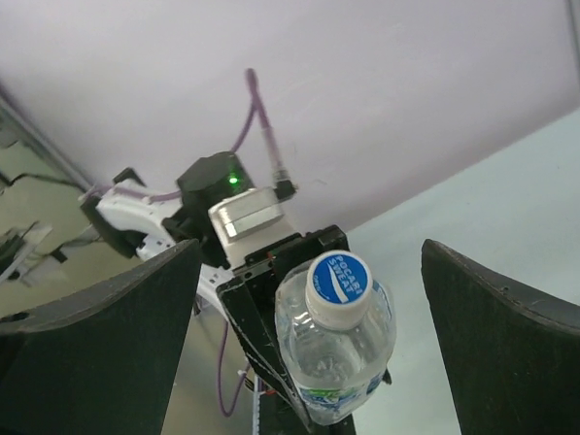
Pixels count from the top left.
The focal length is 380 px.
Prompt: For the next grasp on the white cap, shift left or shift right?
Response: Right.

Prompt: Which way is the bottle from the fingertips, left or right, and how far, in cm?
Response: 1.1 centimeters to the right.

